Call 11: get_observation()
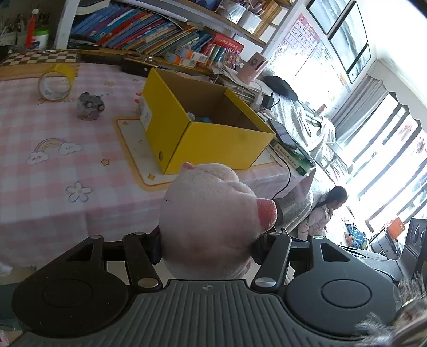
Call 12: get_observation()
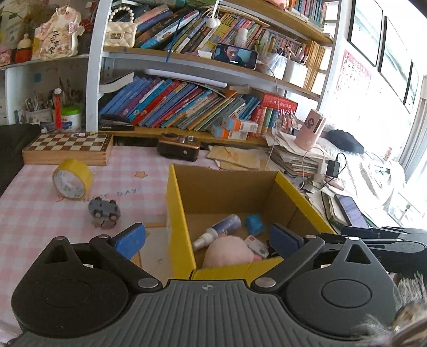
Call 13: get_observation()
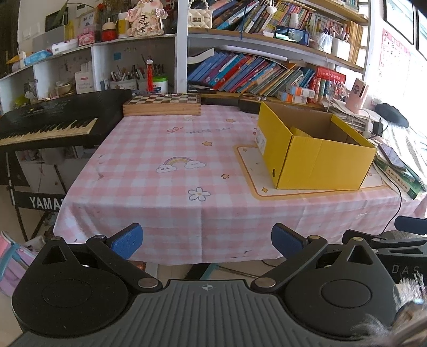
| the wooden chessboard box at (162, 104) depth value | 660 millimeters |
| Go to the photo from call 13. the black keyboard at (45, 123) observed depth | 595 millimeters |
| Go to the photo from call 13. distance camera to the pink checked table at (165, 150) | 484 millimeters |
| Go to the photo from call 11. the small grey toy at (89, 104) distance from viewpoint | 322 millimeters |
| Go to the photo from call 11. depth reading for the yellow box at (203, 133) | 314 millimeters |
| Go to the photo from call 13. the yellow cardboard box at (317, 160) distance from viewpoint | 339 millimeters |
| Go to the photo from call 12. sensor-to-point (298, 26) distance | 608 millimeters |
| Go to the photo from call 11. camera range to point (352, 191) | 3321 millimeters |
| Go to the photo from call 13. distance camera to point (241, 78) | 834 millimeters |
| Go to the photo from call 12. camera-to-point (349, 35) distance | 871 millimeters |
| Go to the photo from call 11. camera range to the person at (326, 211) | 1425 millimeters |
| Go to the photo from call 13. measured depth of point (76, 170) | 1041 millimeters |
